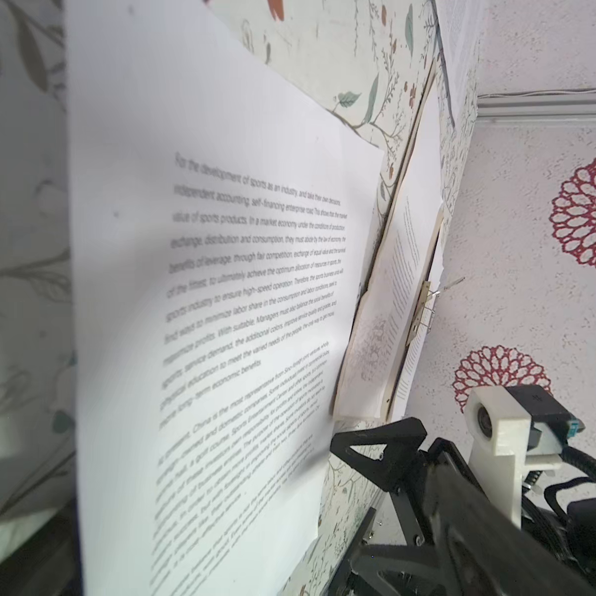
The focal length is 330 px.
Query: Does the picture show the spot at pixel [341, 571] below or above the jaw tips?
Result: below
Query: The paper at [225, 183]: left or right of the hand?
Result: left
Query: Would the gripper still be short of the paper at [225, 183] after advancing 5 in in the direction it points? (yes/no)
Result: no
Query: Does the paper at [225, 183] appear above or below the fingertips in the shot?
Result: above
